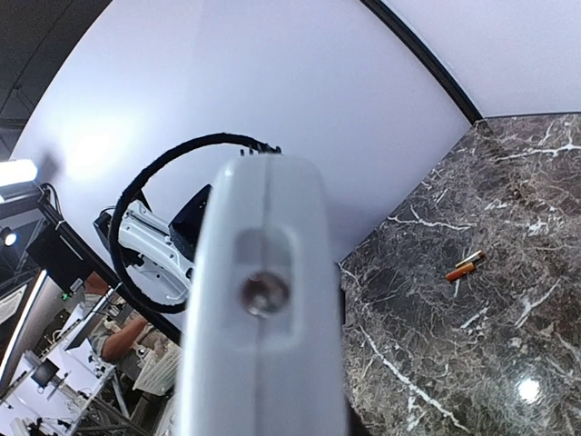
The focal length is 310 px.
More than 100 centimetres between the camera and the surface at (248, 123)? no
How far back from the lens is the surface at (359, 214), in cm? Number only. 74.8
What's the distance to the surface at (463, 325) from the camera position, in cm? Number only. 30.8
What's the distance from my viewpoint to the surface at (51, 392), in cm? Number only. 222.2
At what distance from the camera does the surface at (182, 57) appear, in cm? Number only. 66.9
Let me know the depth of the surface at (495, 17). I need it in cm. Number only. 38.1
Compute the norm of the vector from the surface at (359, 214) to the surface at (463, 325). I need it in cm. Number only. 46.1
